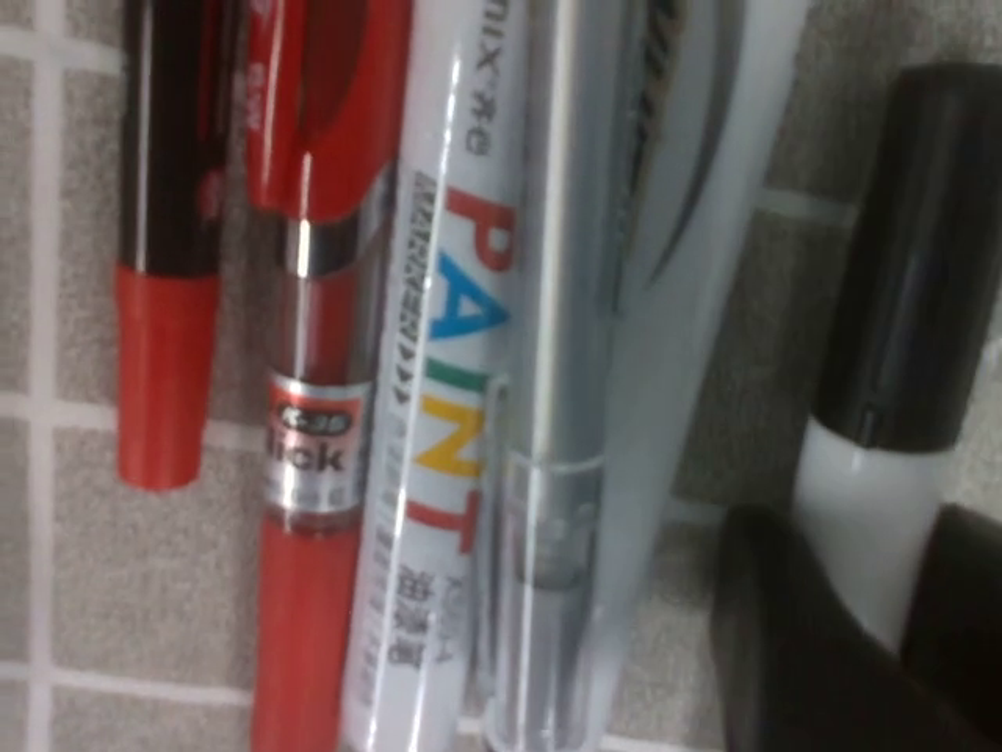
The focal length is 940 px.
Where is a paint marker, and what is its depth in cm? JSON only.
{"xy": [461, 149], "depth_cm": 8.6}
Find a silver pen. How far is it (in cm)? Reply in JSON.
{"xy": [580, 82], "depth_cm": 8.3}
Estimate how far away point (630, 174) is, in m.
0.09
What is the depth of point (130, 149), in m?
0.09
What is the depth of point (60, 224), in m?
0.10
